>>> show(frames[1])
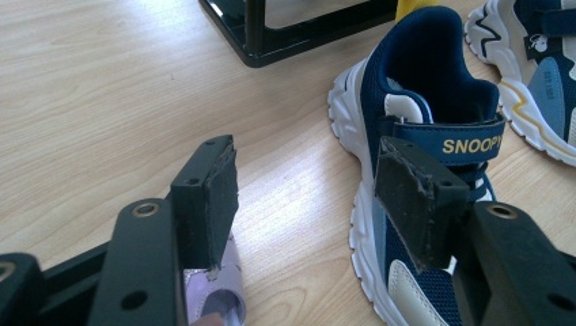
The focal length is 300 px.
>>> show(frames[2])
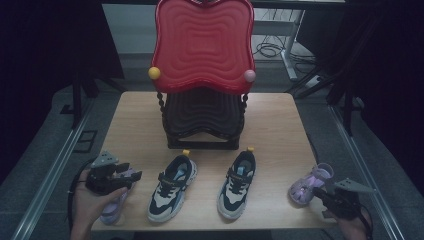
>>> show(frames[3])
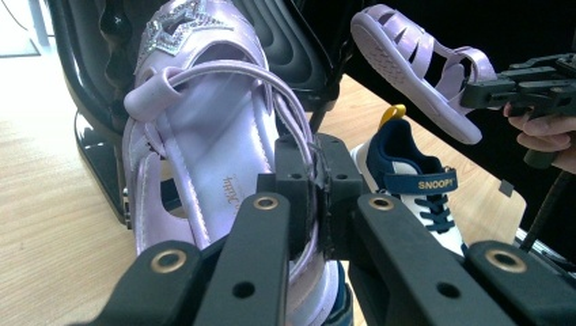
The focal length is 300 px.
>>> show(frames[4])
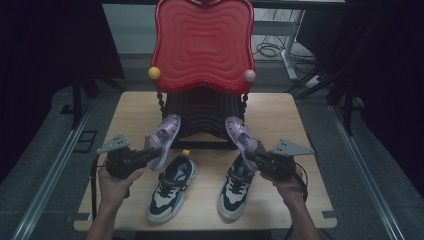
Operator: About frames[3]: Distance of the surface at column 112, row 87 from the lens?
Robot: 0.208 m from the camera.
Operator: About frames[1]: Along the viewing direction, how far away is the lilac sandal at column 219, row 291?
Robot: Roughly 0.147 m from the viewpoint.
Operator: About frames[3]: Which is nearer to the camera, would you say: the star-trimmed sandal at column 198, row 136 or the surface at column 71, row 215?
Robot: Pretty sure it's the star-trimmed sandal at column 198, row 136.
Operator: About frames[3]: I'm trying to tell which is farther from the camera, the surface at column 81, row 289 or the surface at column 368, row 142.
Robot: The surface at column 368, row 142 is deeper.
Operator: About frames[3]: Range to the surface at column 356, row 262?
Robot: Maybe 0.082 m.
